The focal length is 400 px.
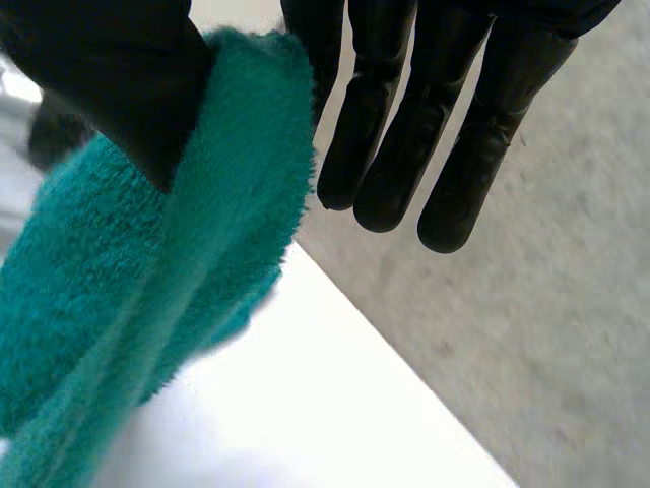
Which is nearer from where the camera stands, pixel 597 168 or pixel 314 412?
pixel 314 412

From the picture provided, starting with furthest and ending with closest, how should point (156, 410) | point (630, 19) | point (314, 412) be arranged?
point (630, 19) → point (314, 412) → point (156, 410)

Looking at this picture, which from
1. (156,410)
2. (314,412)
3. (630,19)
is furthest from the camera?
(630,19)

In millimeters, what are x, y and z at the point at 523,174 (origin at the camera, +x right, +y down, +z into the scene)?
(332, -109, 655)

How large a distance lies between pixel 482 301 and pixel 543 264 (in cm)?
11.2

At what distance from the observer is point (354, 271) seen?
82.3 centimetres

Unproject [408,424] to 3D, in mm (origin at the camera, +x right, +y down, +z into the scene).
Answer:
(128, 269, 583)

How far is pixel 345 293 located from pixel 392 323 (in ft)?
0.387

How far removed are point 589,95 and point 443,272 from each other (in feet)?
1.178

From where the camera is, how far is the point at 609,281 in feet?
1.896

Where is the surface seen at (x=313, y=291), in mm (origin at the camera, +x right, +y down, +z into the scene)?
(-15, 95, 755)

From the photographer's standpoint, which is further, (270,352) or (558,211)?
(558,211)

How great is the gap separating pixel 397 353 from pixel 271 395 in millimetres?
359

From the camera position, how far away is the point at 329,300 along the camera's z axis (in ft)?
2.501

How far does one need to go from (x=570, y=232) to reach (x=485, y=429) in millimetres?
348

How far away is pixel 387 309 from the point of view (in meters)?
0.777

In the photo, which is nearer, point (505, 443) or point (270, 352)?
point (270, 352)

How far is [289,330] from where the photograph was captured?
59.2cm

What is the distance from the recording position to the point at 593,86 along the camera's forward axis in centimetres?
60.6

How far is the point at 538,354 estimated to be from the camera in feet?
2.048

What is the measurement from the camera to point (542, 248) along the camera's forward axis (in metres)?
0.631

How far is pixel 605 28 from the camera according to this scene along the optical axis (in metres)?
0.603

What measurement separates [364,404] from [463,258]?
308 millimetres
